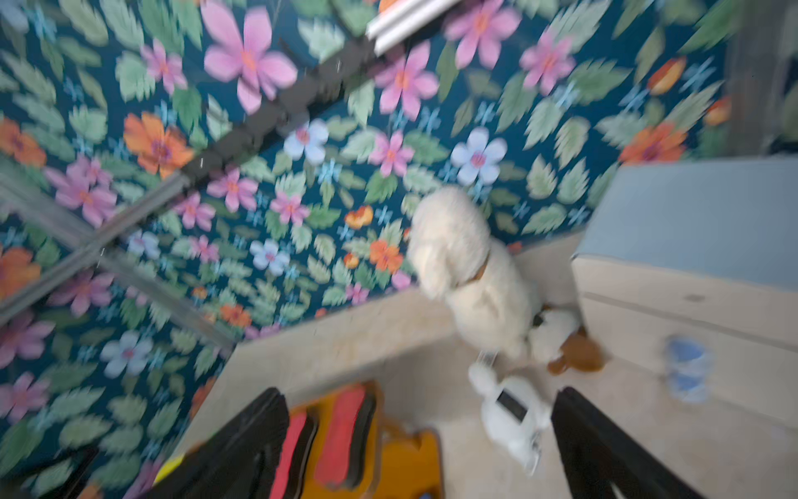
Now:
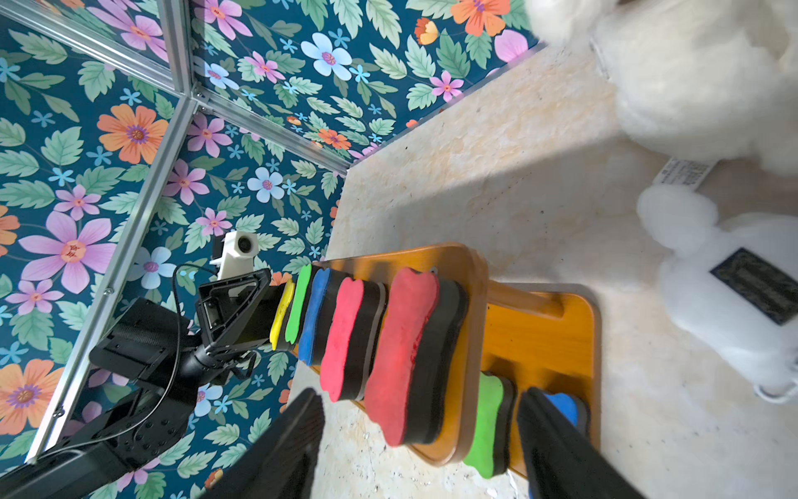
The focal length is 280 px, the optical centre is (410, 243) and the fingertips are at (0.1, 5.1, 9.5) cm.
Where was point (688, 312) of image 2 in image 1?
[492, 425]
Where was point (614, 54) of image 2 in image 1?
[451, 303]
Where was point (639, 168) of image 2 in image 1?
[467, 356]
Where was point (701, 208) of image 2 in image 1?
[490, 373]
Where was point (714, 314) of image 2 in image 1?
[500, 423]
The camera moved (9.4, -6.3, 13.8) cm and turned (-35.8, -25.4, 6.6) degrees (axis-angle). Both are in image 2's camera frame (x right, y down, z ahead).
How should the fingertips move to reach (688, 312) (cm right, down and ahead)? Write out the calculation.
Match in image 1: (492, 425)
Lens distortion: small, but non-square pixels can throw off triangulation
Depth ≈ 15.2 cm
Right of the camera = (x − centre x) × depth / focal length = (688 − 410) × 15.2 / 280 = 15.1 cm
Down from the camera = (y − centre y) × depth / focal length = (312 − 243) × 15.2 / 280 = 3.7 cm
From the fingertips = (right, down, depth) − fingertips = (15.1, 3.7, 15.2) − (0.1, 5.1, 9.5) = (15.0, -1.4, 5.7) cm
Would closing now pinch that exact spot? no
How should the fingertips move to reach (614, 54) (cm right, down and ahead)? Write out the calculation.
Match in image 1: (451, 303)
Lens distortion: small, but non-square pixels can throw off triangulation
Depth ≈ 17.0 cm
Right of the camera ≈ 12.4 cm
Down from the camera ≈ -10.7 cm
From the fingertips = (right, down, depth) − fingertips = (12.4, -10.7, 17.0) − (0.1, 5.1, 9.5) = (12.3, -15.8, 7.5) cm
Would closing now pinch that exact spot? no
